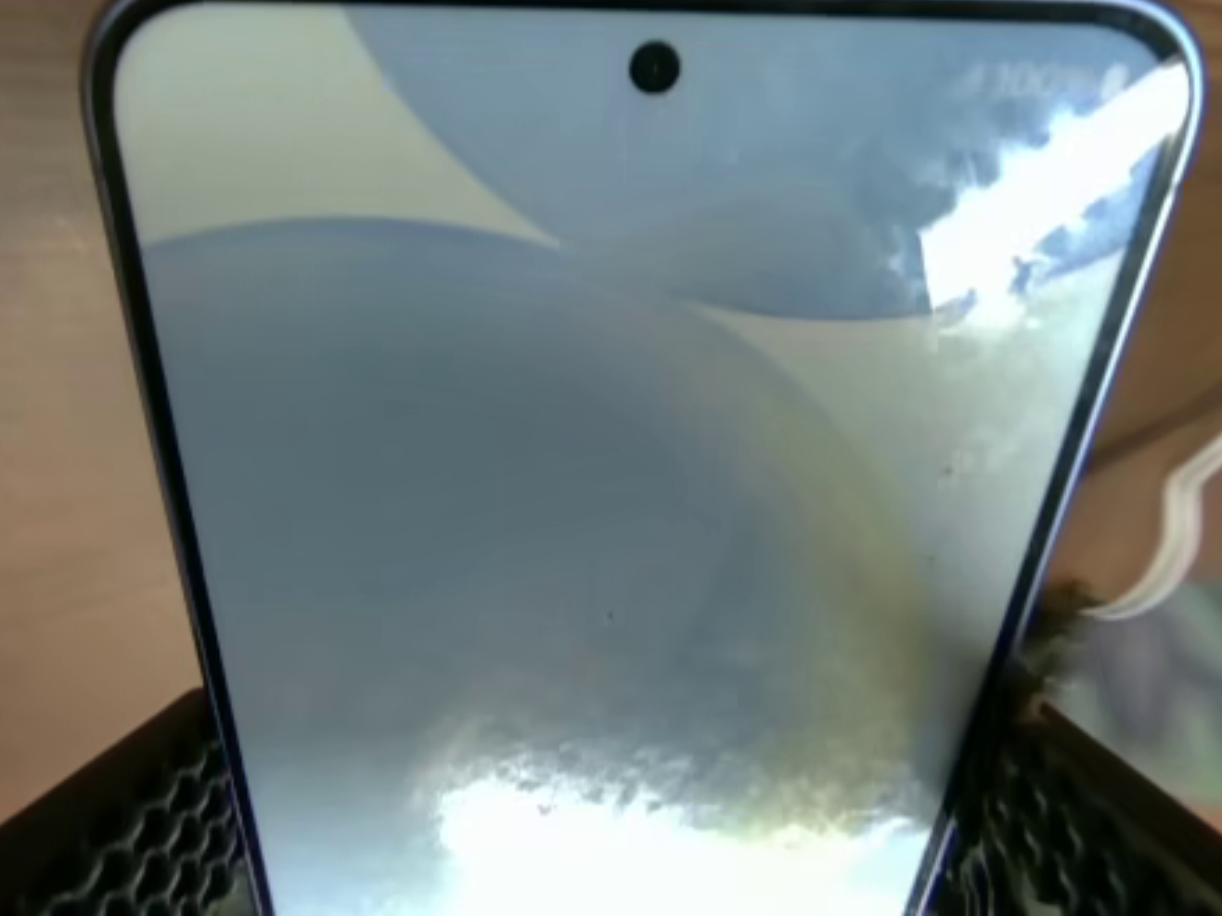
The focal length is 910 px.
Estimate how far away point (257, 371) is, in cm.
6.9
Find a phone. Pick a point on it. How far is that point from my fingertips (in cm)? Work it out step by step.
Where the fingertips would meet: pixel (552, 736), depth: about 9.5 cm
Phone: pixel (630, 271), depth: about 6.5 cm
Forward = object depth - fingertip depth = 6.5 - 9.5 = -3.0 cm
Right of the fingertips: about 0.6 cm
Down from the fingertips: about -4.4 cm
Distance = sqrt(forward^2 + right^2 + down^2) = sqrt((-3.0)^2 + 0.6^2 + (-4.4)^2) = 5.4 cm
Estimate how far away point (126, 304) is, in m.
0.067
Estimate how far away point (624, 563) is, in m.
0.077
